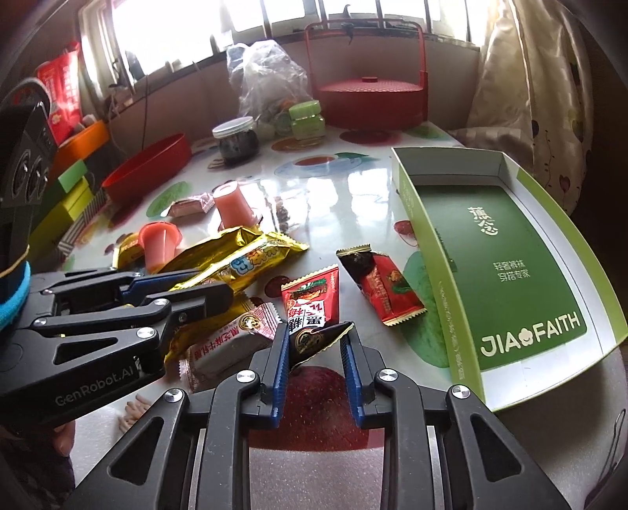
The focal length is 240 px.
The estimated width of the red snack packet is 2.5 centimeters.
Between the red snack packet and the open green box, the nearer to the camera turns out to be the red snack packet.
